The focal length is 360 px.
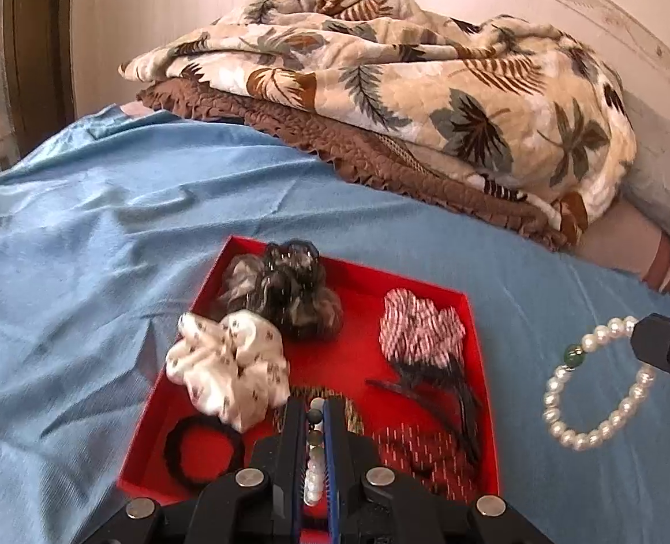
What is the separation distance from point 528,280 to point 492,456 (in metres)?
0.315

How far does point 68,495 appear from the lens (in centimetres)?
13.4

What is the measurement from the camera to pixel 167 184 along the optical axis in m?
0.424

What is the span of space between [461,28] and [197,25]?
636 millimetres

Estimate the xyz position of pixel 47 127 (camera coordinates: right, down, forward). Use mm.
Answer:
(-822, -461, 721)

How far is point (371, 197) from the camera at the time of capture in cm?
51.2

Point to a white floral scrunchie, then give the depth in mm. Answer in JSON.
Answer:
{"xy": [229, 370], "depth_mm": 203}

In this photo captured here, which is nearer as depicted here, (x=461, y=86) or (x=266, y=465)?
(x=266, y=465)

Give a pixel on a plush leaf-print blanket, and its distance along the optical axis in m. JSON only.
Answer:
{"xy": [405, 72], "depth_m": 0.486}

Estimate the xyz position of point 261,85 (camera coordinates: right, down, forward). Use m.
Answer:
(-0.106, -0.287, 0.479)

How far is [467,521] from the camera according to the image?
0.199 feet

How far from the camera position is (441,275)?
406 mm

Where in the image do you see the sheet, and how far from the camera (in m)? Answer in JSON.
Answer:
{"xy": [59, 303], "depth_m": 0.251}

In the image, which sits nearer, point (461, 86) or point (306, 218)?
point (306, 218)

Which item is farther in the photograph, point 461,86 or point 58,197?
point 461,86

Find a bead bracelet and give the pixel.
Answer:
(314, 482)

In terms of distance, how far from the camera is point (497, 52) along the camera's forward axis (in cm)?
53.9

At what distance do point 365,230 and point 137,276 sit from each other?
269 millimetres

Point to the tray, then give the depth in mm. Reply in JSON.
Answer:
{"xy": [347, 349], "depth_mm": 287}

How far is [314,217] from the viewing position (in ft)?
1.384

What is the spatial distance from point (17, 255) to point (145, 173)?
0.218 meters

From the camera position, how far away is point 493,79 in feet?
1.509
